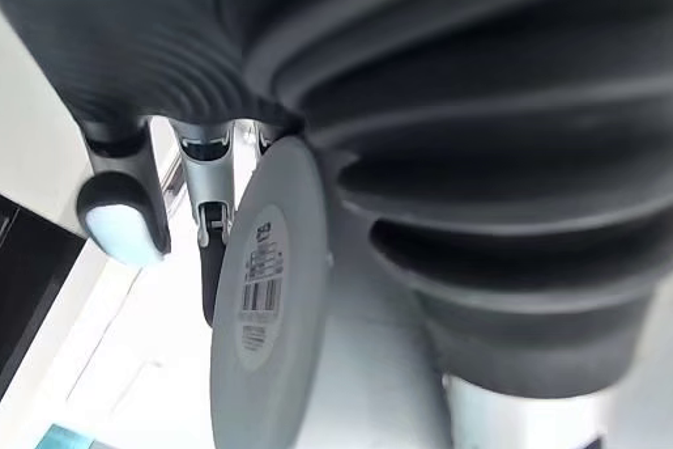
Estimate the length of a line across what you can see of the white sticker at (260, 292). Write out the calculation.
Actual span ≈ 4.0 cm
Opposite edges: (249, 369), (274, 206)
Span in pixels = √((274 − 249)² + (369 − 206)²) = 165 px
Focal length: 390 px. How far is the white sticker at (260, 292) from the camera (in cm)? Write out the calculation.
Depth = focal length × actual span / span in pixels = 390 × 4.0 / 165 = 9.5 cm
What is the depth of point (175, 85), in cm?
7.8
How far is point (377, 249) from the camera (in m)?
0.07
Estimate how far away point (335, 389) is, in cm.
7.5
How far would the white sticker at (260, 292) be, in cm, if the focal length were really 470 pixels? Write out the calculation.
Depth = focal length × actual span / span in pixels = 470 × 4.0 / 165 = 11.4 cm
